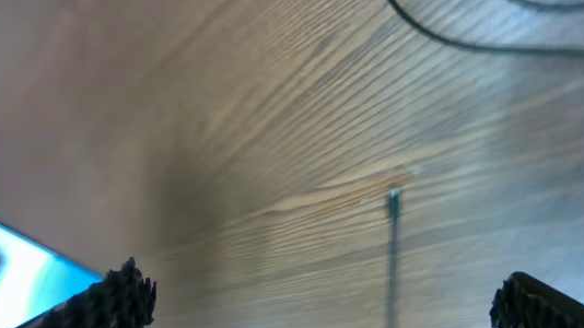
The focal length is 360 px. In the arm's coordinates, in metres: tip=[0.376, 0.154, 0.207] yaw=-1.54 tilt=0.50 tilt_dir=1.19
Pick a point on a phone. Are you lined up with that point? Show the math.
Phone: at (25, 296)
Where the gripper would land: (457, 147)
Error right in the image ~ -0.216 m
Error up in the image ~ -0.076 m
Image right, in the arm's axes = (cos(yaw), sin(yaw)) = (cos(-1.54), sin(-1.54)) = (0.031, -1.000)
Image up, in the arm's axes = (-sin(yaw), cos(yaw)) = (1.000, 0.031)
Move = error right * image right + error up * image up = -0.216 * (0.031, -1.000) + (-0.076) * (1.000, 0.031) = (-0.083, 0.214) m
Target = tip + move = (0.376, 0.154) + (-0.083, 0.214) = (0.293, 0.368) m
Distance to move = sqrt((-0.083)**2 + 0.214**2) = 0.230 m
Lined up (within 0.02 m)? 0.230 >= 0.02, so no
